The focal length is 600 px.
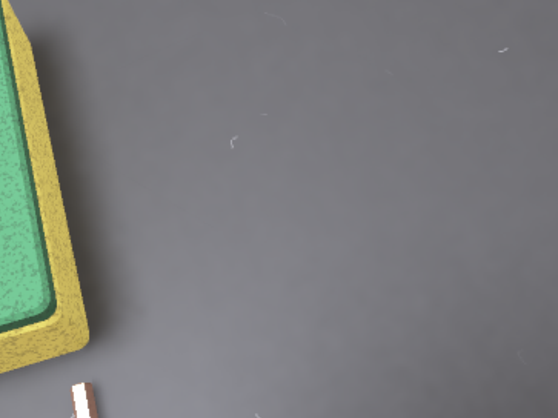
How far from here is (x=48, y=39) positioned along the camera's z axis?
18.4 centimetres

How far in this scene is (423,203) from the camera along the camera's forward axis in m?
0.158

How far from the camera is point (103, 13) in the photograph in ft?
0.620

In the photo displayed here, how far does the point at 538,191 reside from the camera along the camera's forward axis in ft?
0.526

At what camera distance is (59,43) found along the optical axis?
0.183 meters
